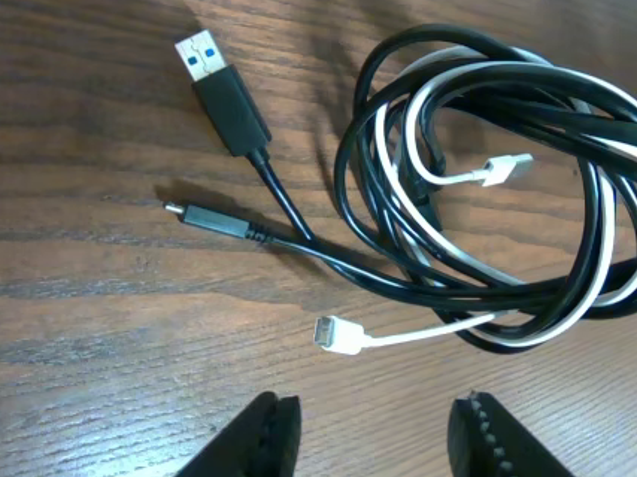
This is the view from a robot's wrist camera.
how far between the surface at x=555, y=359 and the black USB plug at x=220, y=70
Give it in centimeters. Number only.
24
Give the depth of the black USB plug at x=220, y=70 relative to the camera. Give it in centimeters. Number only.
16
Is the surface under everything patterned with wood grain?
Yes, the surface shows a clear wood grain.
Give the 3D distance separating the surface at x=349, y=376 and the surface at x=621, y=106. Give it in centimeters. Number only.
14
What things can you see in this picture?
Black and white cables with plugs, a wooden surface, two dark gripper fingers
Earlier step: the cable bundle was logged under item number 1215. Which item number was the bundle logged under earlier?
Item number 1215
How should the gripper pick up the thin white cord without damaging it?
Grip it gently by its plug housing and ease it free slowly, rather than yanking on the thin cord.
